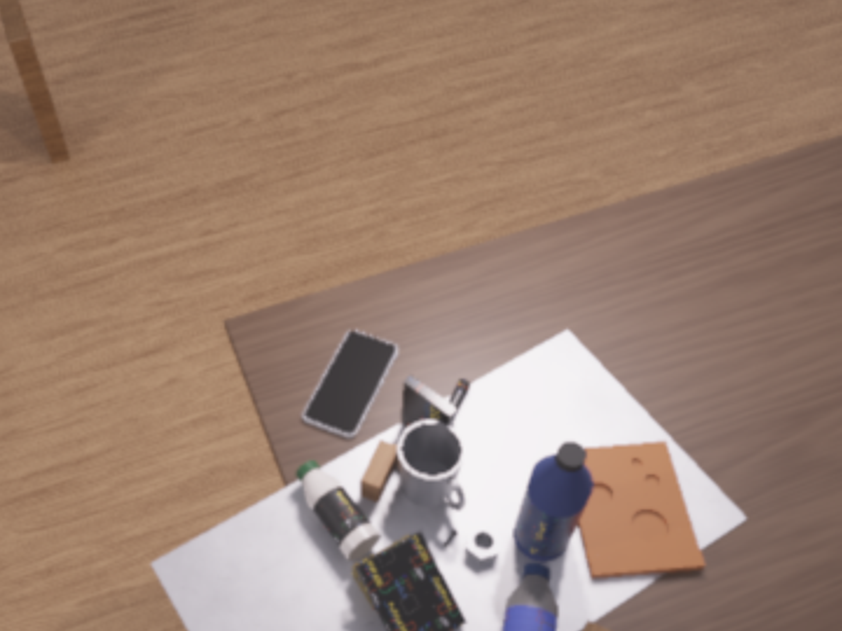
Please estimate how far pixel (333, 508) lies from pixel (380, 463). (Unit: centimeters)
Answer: 8.1
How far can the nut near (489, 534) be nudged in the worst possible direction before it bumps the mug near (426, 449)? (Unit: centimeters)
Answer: 2.2
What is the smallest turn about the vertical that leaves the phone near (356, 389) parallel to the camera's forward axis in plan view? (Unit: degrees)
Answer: 18
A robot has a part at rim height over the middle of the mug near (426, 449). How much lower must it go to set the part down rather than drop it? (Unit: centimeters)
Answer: 8.0
